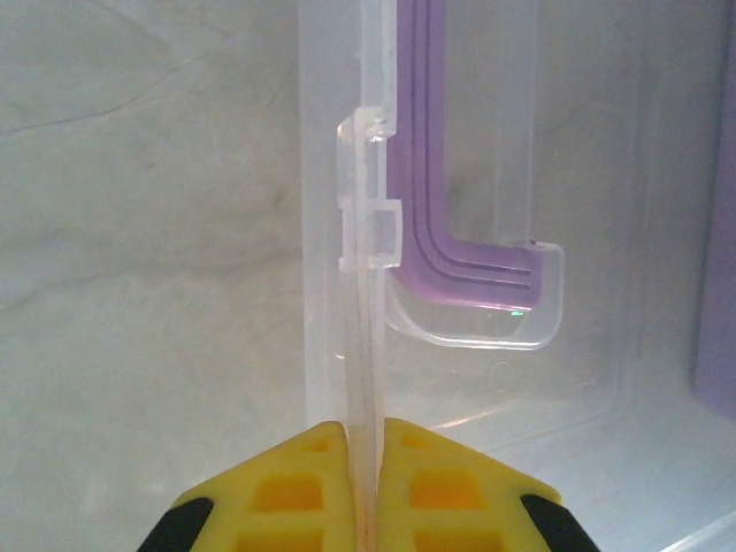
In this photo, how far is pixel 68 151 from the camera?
0.13 meters

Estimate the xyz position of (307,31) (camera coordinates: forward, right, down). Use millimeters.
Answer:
(140, -17, -77)

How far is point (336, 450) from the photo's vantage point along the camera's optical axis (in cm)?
7.6

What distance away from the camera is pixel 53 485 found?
139mm

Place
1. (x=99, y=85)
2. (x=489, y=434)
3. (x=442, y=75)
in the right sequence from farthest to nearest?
(x=489, y=434)
(x=442, y=75)
(x=99, y=85)

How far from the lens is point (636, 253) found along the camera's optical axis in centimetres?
18.2

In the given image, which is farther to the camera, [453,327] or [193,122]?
[453,327]

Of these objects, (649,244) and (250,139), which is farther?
(649,244)

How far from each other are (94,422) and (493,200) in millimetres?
153

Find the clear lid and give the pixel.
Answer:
[359, 288]

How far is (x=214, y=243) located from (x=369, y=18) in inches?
3.49

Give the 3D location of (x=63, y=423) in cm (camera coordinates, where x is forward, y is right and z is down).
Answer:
(13.8, -9.2, 4.5)

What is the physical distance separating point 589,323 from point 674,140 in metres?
0.08

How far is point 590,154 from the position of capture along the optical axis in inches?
6.76

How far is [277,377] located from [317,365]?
0.01 metres

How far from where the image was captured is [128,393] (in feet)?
0.46

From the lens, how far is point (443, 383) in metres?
0.17

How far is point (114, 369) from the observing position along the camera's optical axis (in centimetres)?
13.9
